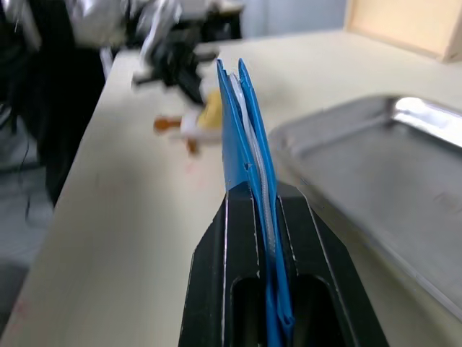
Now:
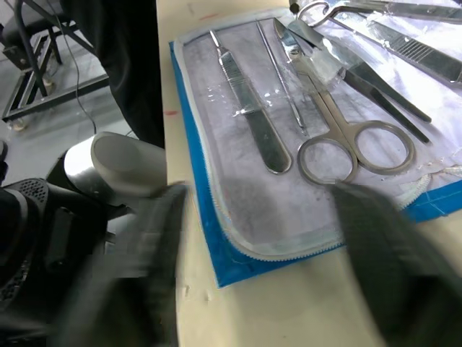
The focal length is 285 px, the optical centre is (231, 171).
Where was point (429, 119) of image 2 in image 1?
out of view
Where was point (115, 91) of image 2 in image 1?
[49, 186]
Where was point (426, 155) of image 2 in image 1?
out of view
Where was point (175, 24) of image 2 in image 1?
[77, 189]
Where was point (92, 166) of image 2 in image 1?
out of view
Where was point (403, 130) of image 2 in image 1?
out of view
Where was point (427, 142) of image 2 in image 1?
out of view
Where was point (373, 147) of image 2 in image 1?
out of view
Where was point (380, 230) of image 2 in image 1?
on the gripper
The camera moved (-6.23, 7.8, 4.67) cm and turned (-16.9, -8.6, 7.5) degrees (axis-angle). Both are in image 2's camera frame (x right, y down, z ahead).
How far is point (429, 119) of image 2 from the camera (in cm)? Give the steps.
In image 1: out of view, so can't triangulate
Estimated depth: about 12.1 cm
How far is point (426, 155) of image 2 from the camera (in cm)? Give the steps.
In image 1: out of view, so can't triangulate
Estimated depth: about 11.3 cm
